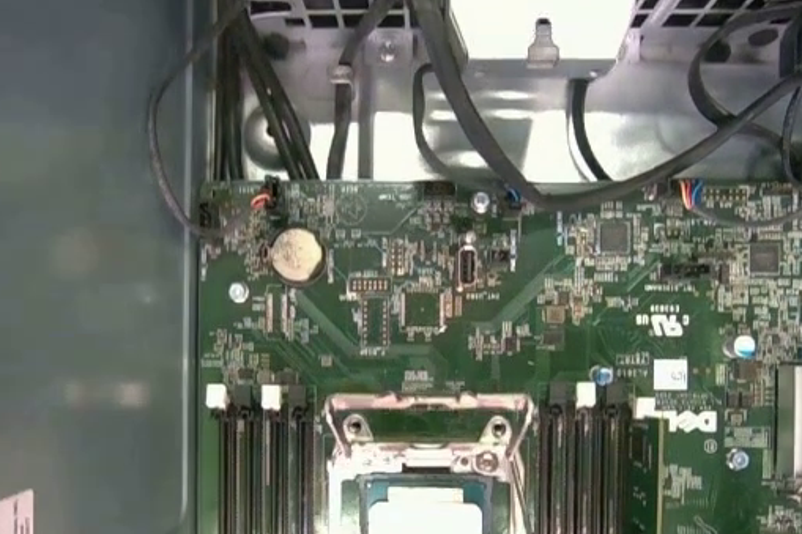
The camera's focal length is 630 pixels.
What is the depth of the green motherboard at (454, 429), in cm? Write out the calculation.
Actual span ≈ 22.8 cm
Opposite edges: (200, 426), (778, 435)
Span in pixels = √((778 - 200)² + (435 - 426)²) = 578 px
Distance from the camera = focal length × actual span / span in pixels = 630 × 22.8 / 578 = 24.9 cm
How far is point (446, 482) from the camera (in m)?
0.24
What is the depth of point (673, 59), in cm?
25.6
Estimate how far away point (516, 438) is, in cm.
24.5
